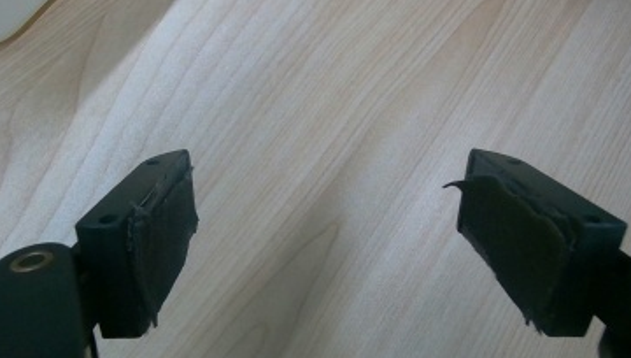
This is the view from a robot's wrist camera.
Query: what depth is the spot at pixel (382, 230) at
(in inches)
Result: approx. 6.2in
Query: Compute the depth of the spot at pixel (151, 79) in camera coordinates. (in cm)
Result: approx. 15.8cm
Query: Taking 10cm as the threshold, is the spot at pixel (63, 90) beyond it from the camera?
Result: yep
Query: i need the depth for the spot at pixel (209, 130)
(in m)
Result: approx. 0.157m
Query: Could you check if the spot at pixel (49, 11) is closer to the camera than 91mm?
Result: nope
